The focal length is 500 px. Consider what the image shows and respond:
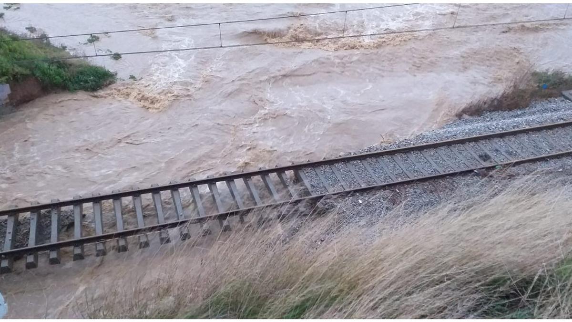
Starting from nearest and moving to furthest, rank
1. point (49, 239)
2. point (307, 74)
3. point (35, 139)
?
1. point (49, 239)
2. point (35, 139)
3. point (307, 74)

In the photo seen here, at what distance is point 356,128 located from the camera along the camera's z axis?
1002 centimetres

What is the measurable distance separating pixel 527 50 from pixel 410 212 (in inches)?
348

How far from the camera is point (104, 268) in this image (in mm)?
7008

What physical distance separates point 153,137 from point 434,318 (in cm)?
727

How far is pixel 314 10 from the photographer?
598 inches

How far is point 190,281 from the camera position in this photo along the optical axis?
4.57 m

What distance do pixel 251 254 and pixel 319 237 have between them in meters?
1.38

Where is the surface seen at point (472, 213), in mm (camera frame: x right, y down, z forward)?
(2098, 595, 5594)

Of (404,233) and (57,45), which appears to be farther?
(57,45)

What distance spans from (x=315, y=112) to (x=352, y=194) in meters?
3.36

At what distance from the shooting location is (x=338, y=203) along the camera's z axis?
7.46m

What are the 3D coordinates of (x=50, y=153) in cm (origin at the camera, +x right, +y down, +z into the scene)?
(-442, -14, 934)

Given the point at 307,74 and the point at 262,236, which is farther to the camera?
the point at 307,74

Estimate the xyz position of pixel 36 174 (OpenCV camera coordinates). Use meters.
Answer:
(-4.39, 0.24, 8.77)

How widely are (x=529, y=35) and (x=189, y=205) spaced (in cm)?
1164

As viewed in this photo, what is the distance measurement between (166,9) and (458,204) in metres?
12.2

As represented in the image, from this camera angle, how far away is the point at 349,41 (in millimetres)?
13477

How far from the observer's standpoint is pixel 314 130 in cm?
1002

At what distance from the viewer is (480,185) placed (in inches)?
303

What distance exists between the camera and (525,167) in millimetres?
8188

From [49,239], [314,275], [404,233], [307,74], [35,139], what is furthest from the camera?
[307,74]
